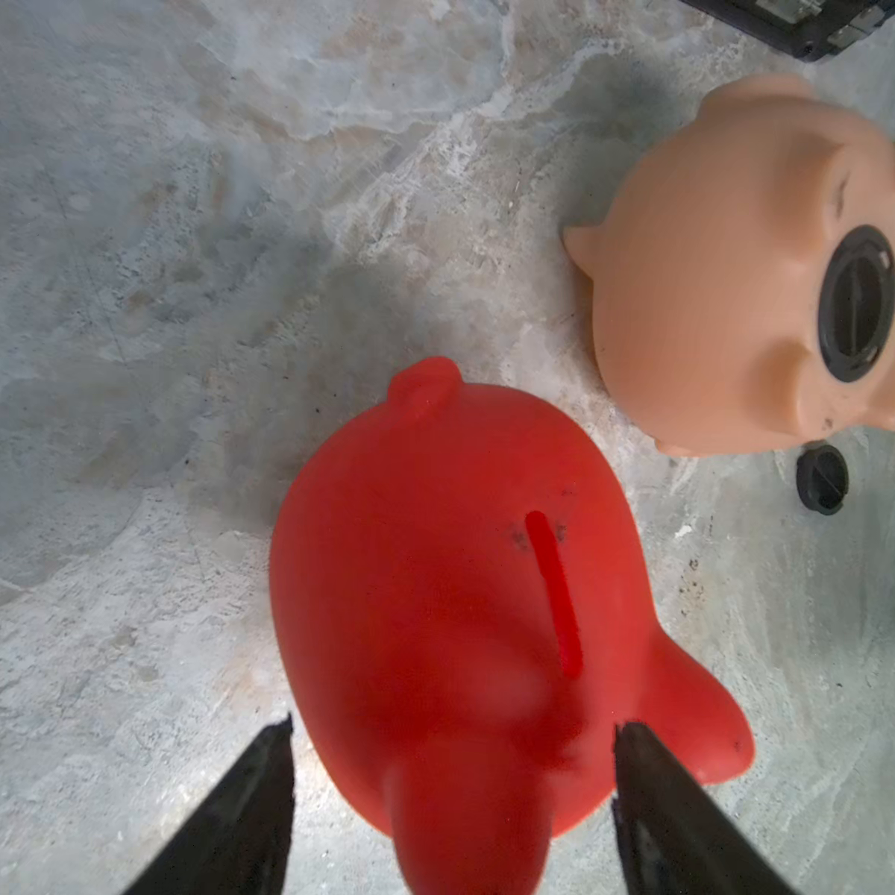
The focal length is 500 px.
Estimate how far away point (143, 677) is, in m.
0.17
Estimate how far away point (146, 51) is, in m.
0.17
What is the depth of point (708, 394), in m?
0.17
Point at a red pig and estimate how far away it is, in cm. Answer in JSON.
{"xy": [445, 579], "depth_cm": 10.4}
